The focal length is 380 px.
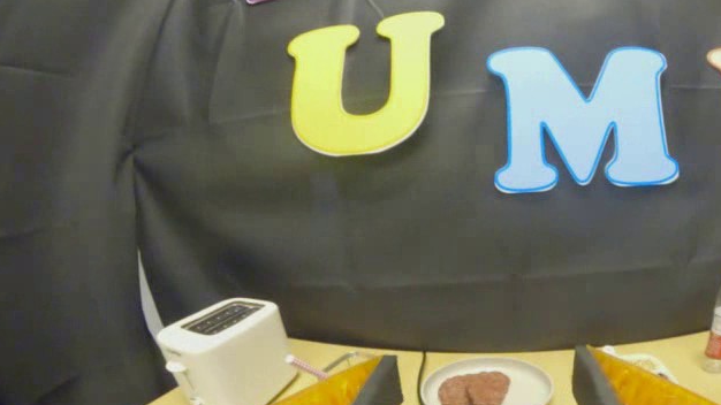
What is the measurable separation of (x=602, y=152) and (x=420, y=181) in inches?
13.95

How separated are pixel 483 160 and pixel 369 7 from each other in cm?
48.3

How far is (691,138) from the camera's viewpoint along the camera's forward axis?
48.6cm

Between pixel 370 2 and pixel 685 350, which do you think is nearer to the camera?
pixel 685 350

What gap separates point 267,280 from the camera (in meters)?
0.817

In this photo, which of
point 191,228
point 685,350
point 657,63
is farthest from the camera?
point 191,228

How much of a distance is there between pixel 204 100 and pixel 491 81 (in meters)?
0.702

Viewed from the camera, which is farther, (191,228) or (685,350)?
(191,228)

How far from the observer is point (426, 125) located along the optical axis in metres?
0.680

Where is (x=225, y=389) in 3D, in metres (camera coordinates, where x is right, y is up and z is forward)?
(-0.236, -0.316, 0.478)

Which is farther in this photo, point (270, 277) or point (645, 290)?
point (270, 277)

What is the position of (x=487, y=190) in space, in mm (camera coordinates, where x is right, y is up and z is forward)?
(230, 25, 640)

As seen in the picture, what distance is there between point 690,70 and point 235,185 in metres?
1.046

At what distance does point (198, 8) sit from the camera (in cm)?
92.1

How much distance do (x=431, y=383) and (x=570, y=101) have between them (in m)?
0.642

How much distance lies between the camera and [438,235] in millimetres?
675

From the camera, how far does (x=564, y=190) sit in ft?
1.924

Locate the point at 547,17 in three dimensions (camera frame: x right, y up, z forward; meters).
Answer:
(0.355, 0.443, 0.599)

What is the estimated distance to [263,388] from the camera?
1.811 ft

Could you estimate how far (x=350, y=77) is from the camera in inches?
29.25

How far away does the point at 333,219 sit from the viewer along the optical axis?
74.8 cm

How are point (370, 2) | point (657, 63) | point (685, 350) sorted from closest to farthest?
point (685, 350)
point (657, 63)
point (370, 2)

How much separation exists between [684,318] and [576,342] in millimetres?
239
